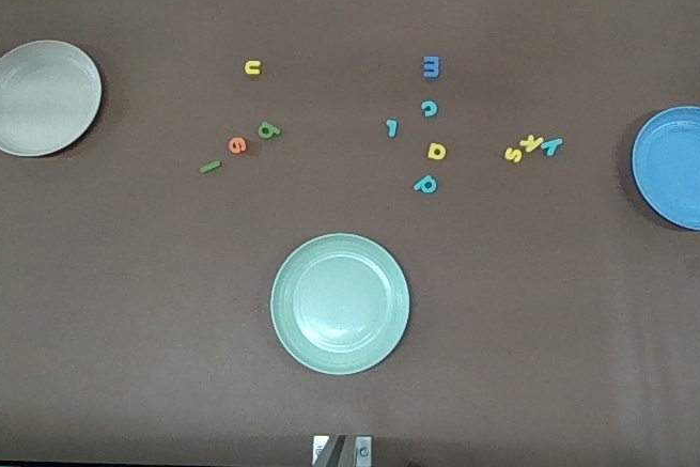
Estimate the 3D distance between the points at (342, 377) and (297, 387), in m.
0.066
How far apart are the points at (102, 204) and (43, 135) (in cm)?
15.5
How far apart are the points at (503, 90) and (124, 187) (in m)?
0.626
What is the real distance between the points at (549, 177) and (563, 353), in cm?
26.2
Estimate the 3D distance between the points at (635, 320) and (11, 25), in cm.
110.2
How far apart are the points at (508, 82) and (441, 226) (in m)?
0.266
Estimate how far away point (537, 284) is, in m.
1.039
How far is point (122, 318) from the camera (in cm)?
102.4
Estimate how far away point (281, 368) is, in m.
1.002
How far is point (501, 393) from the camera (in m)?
0.992
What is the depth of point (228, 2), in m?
1.200
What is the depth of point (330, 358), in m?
0.999
